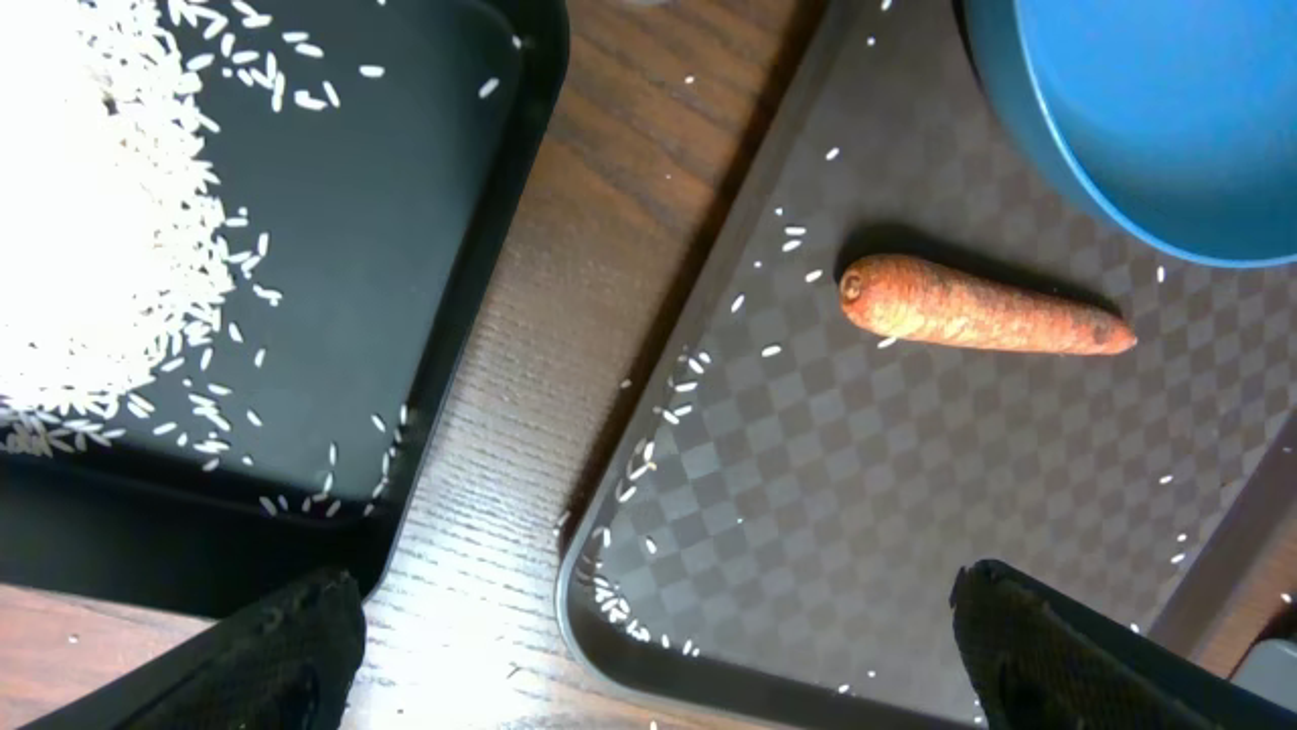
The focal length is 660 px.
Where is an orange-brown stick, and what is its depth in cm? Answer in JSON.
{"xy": [989, 311], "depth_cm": 21.4}
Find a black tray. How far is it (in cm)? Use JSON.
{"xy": [438, 242], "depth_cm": 19.5}
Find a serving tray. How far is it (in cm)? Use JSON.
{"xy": [914, 505], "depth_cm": 25.9}
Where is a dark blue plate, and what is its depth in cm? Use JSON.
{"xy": [1156, 102], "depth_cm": 22.9}
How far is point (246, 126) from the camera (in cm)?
17.6
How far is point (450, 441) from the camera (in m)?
0.21
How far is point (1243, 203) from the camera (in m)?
0.22
